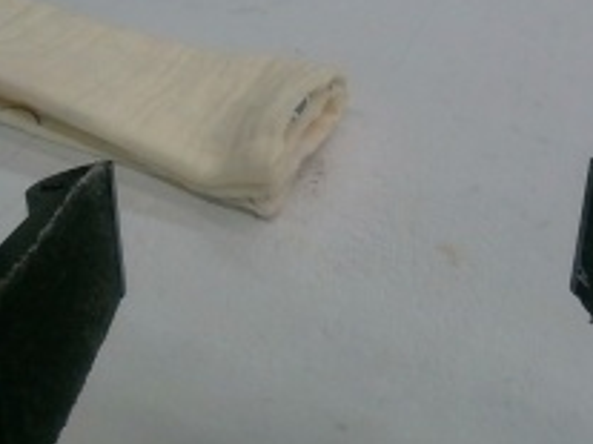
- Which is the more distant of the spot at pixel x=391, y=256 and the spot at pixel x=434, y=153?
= spot at pixel x=434, y=153
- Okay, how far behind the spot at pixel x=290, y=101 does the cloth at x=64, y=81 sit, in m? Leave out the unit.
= 0.032
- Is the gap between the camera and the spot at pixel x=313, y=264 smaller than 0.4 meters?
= yes
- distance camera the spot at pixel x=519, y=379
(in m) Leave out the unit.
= 0.174
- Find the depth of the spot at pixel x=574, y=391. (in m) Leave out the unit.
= 0.172
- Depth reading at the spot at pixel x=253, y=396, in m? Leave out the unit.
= 0.170
